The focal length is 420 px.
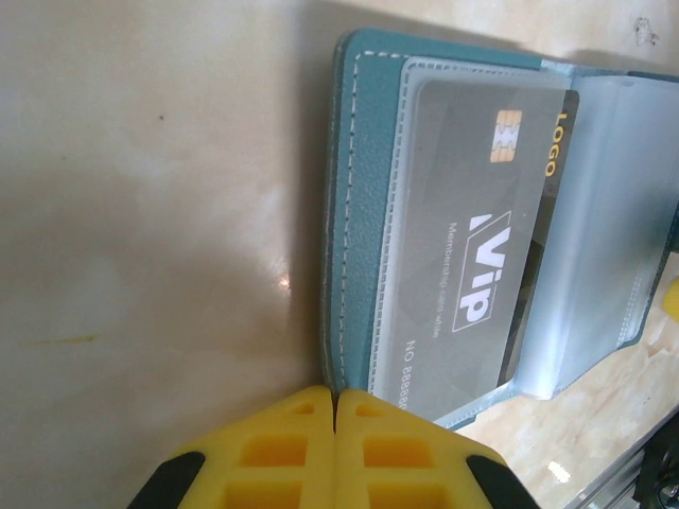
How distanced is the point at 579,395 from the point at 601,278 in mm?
75

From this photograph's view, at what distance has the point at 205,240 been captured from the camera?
0.073 m

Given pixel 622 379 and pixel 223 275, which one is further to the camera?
pixel 622 379

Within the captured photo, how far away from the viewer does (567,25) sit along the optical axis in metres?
0.105

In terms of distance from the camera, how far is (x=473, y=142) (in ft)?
0.285

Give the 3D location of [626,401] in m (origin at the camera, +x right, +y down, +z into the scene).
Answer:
(0.151, 0.074, 0.212)

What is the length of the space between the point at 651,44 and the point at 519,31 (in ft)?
0.209

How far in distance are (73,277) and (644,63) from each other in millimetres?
165

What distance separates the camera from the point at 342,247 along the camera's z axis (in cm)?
7.9

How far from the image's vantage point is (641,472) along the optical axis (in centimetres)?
26.4

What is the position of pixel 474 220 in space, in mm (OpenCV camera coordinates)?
(32, -9, 95)

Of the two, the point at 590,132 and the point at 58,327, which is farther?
the point at 590,132

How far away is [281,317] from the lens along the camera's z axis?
0.086m

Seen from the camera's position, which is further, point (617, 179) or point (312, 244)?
point (617, 179)

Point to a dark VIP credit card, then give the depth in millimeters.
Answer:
(475, 264), 101 millimeters

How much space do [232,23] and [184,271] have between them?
0.136ft

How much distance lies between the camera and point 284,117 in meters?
0.074

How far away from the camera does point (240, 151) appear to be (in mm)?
72
